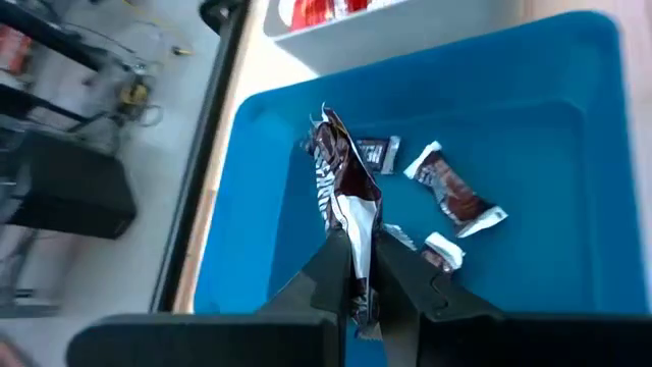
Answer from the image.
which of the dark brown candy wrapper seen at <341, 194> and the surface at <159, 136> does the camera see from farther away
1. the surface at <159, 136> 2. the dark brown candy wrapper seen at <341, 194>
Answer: 1.
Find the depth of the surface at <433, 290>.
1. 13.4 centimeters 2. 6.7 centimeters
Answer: 2.
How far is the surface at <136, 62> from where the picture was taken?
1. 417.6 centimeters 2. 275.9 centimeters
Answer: 2.
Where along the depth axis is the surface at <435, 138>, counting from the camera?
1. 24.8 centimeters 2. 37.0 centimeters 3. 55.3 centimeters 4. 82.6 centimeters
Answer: 1.
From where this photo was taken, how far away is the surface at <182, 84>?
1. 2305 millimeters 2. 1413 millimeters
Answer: 1.
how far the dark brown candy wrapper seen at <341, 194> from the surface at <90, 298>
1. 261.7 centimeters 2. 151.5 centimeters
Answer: 1.
